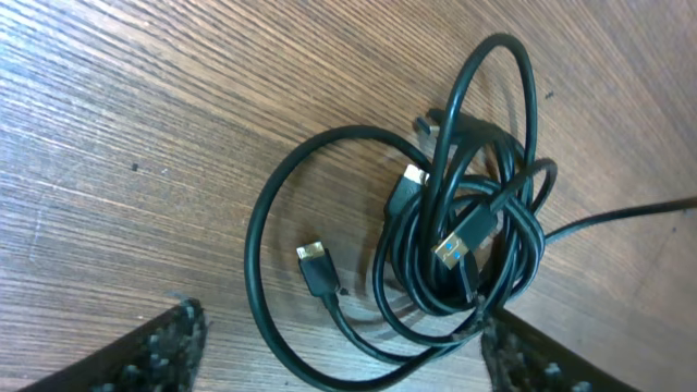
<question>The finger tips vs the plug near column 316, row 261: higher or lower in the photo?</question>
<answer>In the photo, the finger tips appear lower than the plug near column 316, row 261.</answer>
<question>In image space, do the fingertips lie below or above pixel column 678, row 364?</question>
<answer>The fingertips appear above pixel column 678, row 364 in the image.</answer>
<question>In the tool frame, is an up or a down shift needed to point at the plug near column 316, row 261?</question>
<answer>Go down.</answer>
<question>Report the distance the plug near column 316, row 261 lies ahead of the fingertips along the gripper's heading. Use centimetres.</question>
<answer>Around 6.2 cm to go.</answer>
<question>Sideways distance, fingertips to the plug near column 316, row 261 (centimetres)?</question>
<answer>1.4 cm to the left, roughly.</answer>
